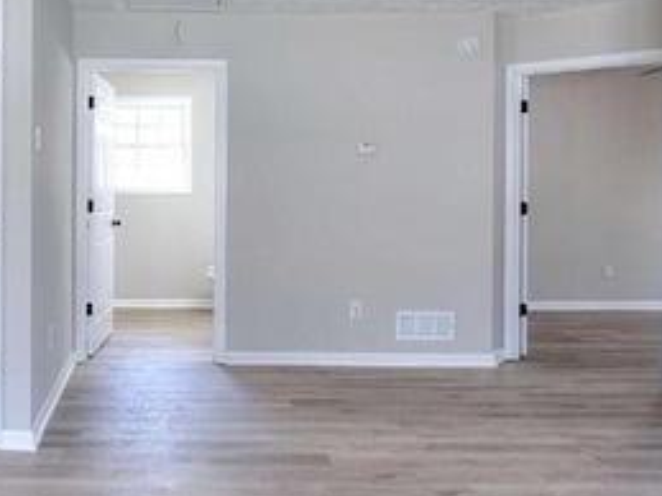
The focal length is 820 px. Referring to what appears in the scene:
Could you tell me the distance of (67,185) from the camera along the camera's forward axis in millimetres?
4758

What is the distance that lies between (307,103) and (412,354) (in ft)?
5.77

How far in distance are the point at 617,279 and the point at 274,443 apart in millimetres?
5558

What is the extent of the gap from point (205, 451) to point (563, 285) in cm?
551

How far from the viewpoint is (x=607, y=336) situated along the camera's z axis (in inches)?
274

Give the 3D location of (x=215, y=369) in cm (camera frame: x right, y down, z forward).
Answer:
(-75, 77, 519)

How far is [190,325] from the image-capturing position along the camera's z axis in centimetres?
671

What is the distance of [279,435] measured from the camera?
388 cm

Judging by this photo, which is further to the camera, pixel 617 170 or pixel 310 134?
pixel 617 170

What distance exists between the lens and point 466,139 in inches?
220

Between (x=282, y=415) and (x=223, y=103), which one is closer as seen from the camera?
(x=282, y=415)

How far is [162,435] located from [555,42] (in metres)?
3.58

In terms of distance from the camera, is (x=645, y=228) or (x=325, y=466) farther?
(x=645, y=228)

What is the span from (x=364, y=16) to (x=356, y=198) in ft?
3.84

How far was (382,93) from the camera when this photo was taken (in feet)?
17.9

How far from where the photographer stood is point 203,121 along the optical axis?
762cm

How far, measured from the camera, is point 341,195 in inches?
215

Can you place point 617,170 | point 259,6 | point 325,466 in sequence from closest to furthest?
point 325,466 < point 259,6 < point 617,170

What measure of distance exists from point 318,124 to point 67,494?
10.2 ft

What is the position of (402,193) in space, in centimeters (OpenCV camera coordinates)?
(43, -37, 553)

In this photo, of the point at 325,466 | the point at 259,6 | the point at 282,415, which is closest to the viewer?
the point at 325,466

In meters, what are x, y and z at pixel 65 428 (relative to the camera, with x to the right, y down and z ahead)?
(-1.26, 0.86, 3.77)

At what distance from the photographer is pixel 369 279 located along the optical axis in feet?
18.1
